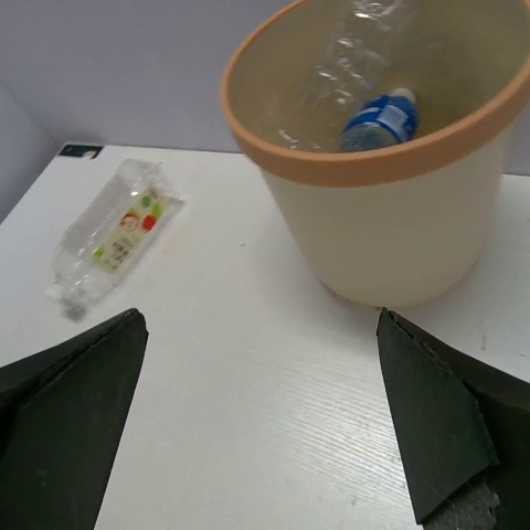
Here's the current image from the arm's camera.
1. If a spotlight crossed the photo starting at the right edge, would it light the white cap near [401, 93] before or after lighting the centre?
before
2. Is the claim 'the bottle near [385, 122] is not on the right side of the photo' correct?
no
3. If you kept only the pixel columns with index above width / 2, would the white cap near [401, 93] still be visible?
yes
